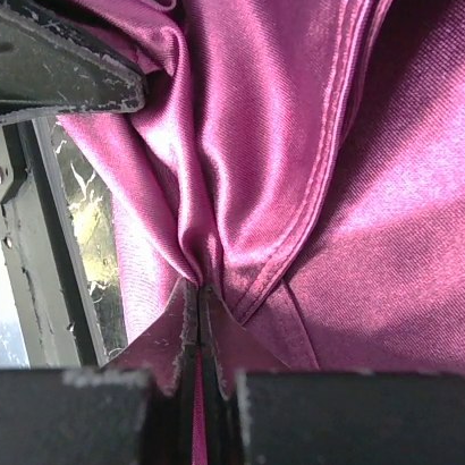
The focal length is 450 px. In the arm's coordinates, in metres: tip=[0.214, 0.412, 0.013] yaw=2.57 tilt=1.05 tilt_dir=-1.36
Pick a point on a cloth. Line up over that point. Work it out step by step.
Cloth: pixel (340, 155)
Going straight down, the gripper lands at: (200, 289)
Error right in the picture ≈ 0.050 m
Error up in the picture ≈ 0.045 m
Picture right, in the arm's axes = (cos(yaw), sin(yaw)) = (cos(2.57), sin(2.57)) = (-0.841, 0.541)
Picture up, in the arm's axes = (-sin(yaw), cos(yaw)) = (-0.541, -0.841)
Move = error right · picture right + error up · picture up = 0.050 · (-0.841, 0.541) + 0.045 · (-0.541, -0.841) = (-0.066, -0.011) m
Goal = tip + move = (0.214, 0.412) + (-0.066, -0.011) = (0.148, 0.401) m
Length of the move = √((-0.066)² + (-0.011)²) = 0.067 m
Lined up before moving (within 0.02 m)? 0.067 ≥ 0.02, so no
